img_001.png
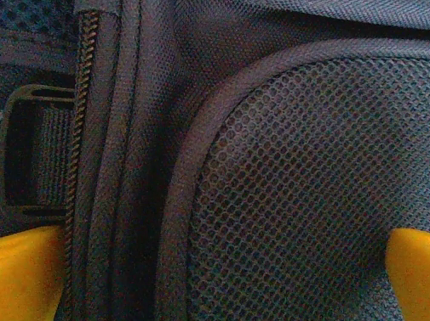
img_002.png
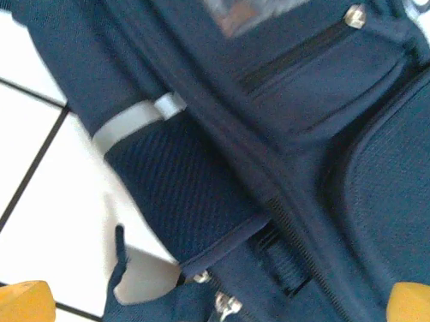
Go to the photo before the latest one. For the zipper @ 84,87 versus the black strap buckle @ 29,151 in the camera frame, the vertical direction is up.
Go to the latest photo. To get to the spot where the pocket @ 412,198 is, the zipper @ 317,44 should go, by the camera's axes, 4.6 cm right, 8.5 cm down and 1.1 cm back.
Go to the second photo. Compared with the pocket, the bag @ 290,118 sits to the left in the photo.
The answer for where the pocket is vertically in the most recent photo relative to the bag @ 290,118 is down.
